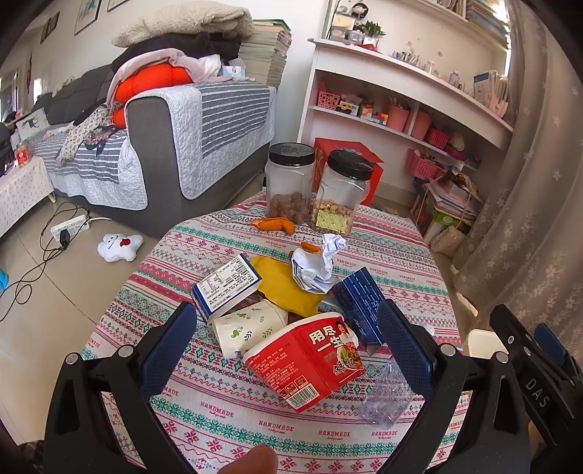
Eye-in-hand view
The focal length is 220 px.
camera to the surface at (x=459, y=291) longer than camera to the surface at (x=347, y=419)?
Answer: Yes
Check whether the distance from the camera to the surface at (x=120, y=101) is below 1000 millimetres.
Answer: Yes
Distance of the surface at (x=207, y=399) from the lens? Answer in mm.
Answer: About 207 millimetres
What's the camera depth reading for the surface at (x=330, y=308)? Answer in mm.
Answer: About 300 millimetres
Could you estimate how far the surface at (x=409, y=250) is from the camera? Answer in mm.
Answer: About 490 millimetres
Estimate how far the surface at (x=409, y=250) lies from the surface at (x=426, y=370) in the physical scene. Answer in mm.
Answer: About 498 millimetres
